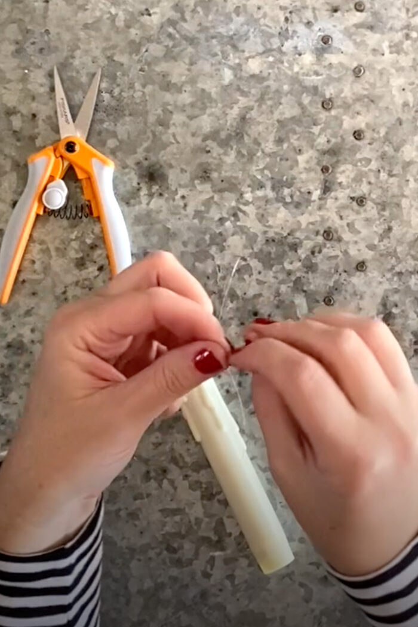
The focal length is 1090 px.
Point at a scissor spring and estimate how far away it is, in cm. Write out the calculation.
Position in the image: (73, 212)
Edges: (48, 214), (91, 209)
Apparent size = √((91 - 48)² + (214 - 209)²) = 43 px
Real size ≈ 2.7 cm
Depth = focal length · real size / apparent size = 1090 · 2.7 / 43 = 68.4 cm
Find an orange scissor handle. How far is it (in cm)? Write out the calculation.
Position in the image: (100, 197)
Edges: (74, 137), (127, 266)
Apparent size = √((127 - 74)² + (266 - 137)²) = 139 px
Real size ≈ 8.6 cm
Depth = focal length · real size / apparent size = 1090 · 8.6 / 139 = 67.4 cm
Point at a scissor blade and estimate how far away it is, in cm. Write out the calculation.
Position in the image: (62, 109)
Edges: (54, 67), (67, 136)
Apparent size = √((67 - 54)² + (136 - 67)²) = 70 px
Real size ≈ 4.4 cm
Depth = focal length · real size / apparent size = 1090 · 4.4 / 70 = 68.5 cm
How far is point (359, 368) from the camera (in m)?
0.470
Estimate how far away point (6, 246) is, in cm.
67.2
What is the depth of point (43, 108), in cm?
69.3
